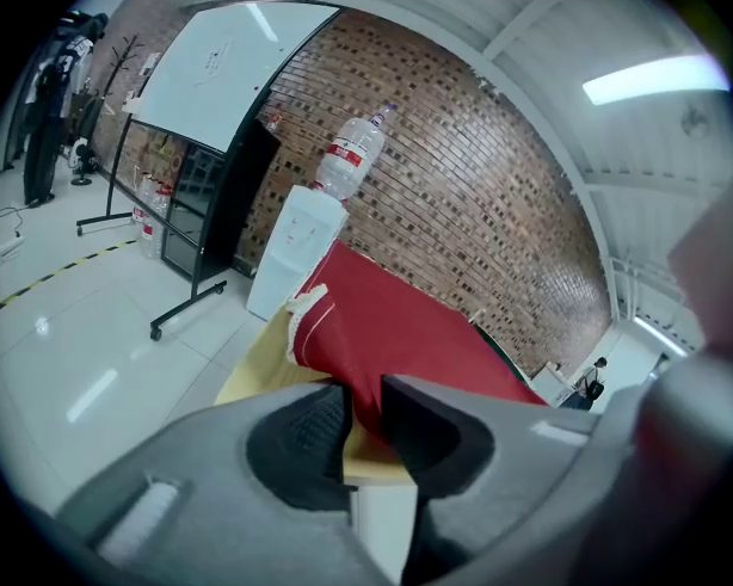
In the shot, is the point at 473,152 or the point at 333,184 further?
the point at 473,152

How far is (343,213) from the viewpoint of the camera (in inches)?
38.90

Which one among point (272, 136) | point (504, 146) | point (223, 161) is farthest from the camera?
point (504, 146)

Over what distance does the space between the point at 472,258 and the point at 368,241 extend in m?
0.861

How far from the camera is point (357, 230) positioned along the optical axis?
4.070ft

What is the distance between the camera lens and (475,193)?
1137 mm

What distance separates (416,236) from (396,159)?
56.2 cm

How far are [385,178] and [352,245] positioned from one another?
0.518 metres

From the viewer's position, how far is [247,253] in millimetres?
1263

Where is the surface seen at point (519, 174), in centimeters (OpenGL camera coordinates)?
(126.5, 98.0, -105.4)

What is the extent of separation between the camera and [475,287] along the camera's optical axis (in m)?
1.449

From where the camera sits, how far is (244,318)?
101.3cm

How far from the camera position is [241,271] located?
130.2cm

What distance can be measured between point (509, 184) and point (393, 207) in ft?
3.299

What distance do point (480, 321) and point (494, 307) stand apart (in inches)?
7.89

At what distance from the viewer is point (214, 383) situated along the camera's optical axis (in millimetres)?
620

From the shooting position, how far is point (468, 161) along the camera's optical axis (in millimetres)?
1040

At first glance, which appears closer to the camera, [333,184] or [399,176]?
[333,184]

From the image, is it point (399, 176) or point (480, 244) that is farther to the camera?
point (480, 244)

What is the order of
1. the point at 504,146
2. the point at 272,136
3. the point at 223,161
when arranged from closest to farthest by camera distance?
the point at 223,161 < the point at 272,136 < the point at 504,146

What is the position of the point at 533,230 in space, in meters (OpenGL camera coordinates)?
(1.518, 0.567, -1.245)

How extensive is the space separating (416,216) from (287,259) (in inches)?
35.82

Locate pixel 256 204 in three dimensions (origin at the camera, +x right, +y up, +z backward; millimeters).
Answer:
(-805, 642, -1122)
